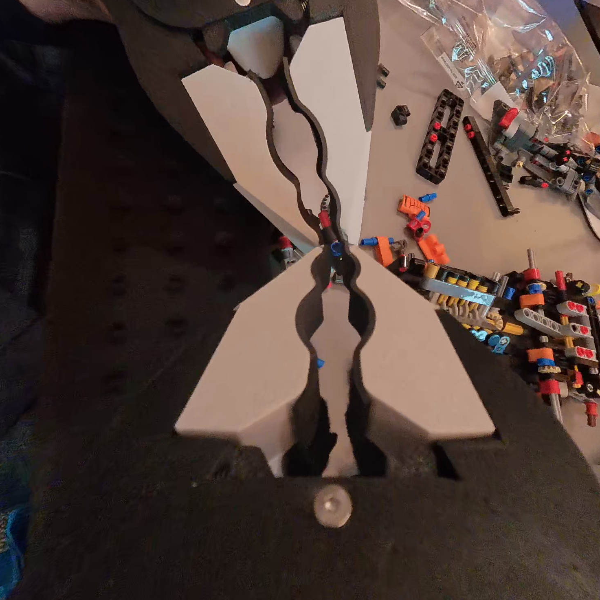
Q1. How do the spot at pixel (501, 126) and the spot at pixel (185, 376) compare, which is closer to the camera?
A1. the spot at pixel (185, 376)

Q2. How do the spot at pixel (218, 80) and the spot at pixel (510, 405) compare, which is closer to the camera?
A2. the spot at pixel (510, 405)

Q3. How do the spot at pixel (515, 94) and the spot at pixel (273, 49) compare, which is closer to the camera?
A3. the spot at pixel (273, 49)

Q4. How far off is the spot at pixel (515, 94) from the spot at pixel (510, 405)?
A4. 34.5 cm

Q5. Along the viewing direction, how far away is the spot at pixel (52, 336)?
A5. 15.3 cm

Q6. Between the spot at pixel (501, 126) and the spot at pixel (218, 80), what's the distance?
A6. 28.5 cm

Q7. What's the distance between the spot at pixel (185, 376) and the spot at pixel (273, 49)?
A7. 13.8 cm

